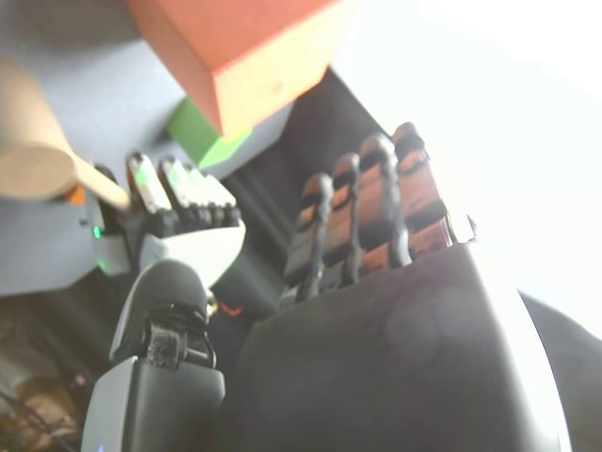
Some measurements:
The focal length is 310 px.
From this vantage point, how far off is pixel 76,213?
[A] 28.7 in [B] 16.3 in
B
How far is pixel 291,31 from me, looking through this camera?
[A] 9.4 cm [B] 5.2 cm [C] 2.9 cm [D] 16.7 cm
D
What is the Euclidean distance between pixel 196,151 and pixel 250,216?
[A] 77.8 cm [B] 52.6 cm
B
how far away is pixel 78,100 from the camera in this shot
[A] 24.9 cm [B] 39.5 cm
A
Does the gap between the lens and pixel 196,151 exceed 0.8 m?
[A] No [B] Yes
A
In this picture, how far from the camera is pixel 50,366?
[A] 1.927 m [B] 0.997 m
B
